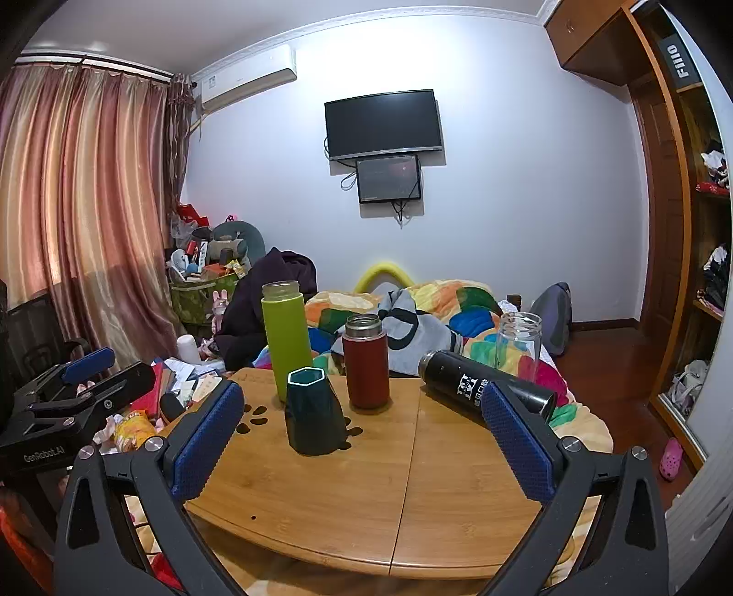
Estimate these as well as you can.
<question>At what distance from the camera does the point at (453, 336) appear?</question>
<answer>0.63m.</answer>
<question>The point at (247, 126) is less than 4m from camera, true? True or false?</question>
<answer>true</answer>
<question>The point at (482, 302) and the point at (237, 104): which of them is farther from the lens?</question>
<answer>The more distant is the point at (237, 104).</answer>
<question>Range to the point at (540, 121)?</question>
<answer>It's about 1.32m away.</answer>
